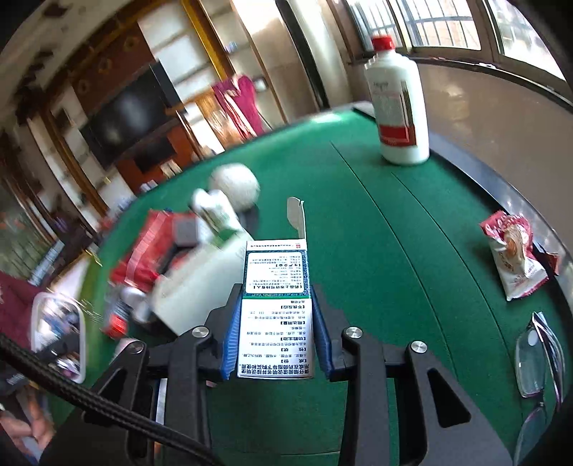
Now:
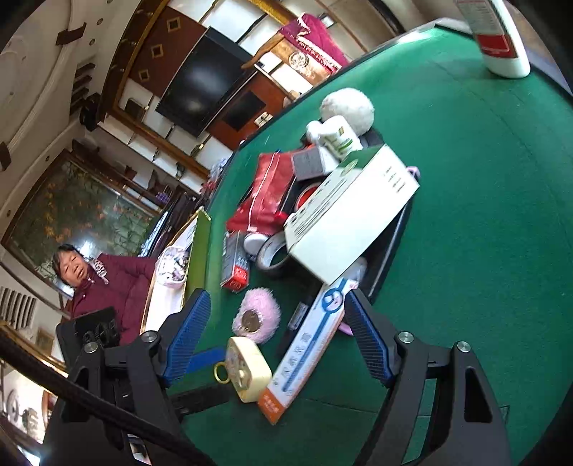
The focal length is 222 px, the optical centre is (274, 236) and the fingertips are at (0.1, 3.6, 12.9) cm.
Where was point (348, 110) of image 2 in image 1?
[232, 185]
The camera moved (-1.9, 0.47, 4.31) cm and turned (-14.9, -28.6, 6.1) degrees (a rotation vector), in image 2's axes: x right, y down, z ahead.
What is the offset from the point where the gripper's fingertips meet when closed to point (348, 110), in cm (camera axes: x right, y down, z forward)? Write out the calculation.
Same point in image 1: (232, 185)
Lens distortion: too large to triangulate
Estimated depth ~ 20.8 cm
Right of the camera ~ 8.3 cm
Down from the camera ~ -14.0 cm
From the fingertips = (right, down, depth) - fingertips = (8.3, -14.0, 20.8) - (0.1, 3.6, 12.9) = (8.2, -17.6, 7.9) cm
Between the fingers? no
